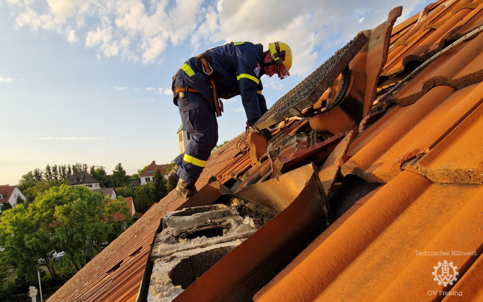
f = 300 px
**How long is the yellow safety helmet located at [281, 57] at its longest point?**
The maximum extent of the yellow safety helmet located at [281, 57] is roughly 30 cm.

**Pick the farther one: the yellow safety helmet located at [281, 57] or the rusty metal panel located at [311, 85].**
Between the yellow safety helmet located at [281, 57] and the rusty metal panel located at [311, 85], the object deeper in the scene is the yellow safety helmet.

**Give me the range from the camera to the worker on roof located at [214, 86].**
The estimated depth of the worker on roof located at [214, 86] from the camera is 230 cm.

